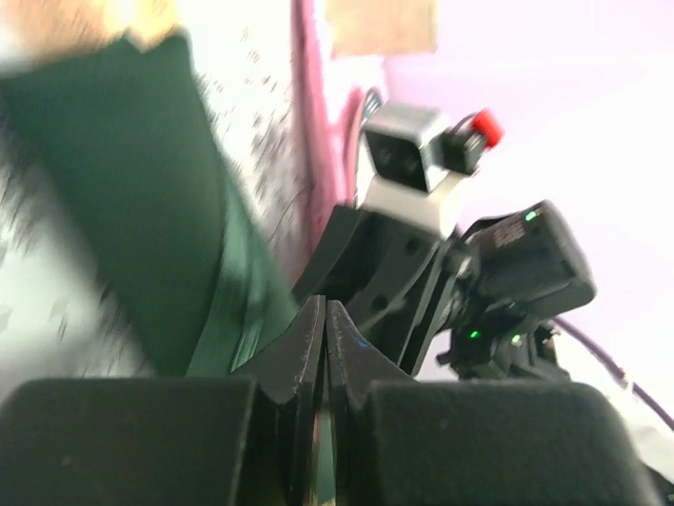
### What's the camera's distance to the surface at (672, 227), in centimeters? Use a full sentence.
The estimated depth of the surface at (672, 227) from the camera is 58.9 centimeters.

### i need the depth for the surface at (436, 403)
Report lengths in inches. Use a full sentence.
Relative to the camera, the surface at (436, 403) sits at a depth of 1.3 inches.

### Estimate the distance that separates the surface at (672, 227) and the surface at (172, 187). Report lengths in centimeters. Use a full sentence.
The estimated distance from the surface at (172, 187) to the surface at (672, 227) is 71.6 centimeters.

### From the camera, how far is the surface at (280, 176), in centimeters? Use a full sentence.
Seen from the camera, the surface at (280, 176) lies at a depth of 26.1 centimeters.

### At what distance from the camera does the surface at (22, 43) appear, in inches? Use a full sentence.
Measured from the camera, the surface at (22, 43) is 4.0 inches away.

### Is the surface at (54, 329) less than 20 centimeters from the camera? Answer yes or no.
yes

